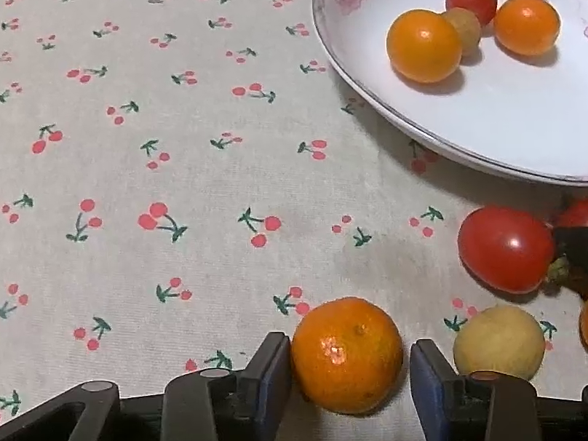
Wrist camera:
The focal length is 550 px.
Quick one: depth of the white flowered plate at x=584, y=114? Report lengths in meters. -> ~0.261 m
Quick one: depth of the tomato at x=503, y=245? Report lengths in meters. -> ~0.186 m
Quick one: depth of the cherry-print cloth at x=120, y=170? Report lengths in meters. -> ~0.204 m
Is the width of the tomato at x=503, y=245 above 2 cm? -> yes
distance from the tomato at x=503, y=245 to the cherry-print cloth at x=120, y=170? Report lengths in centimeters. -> ~15.0 cm
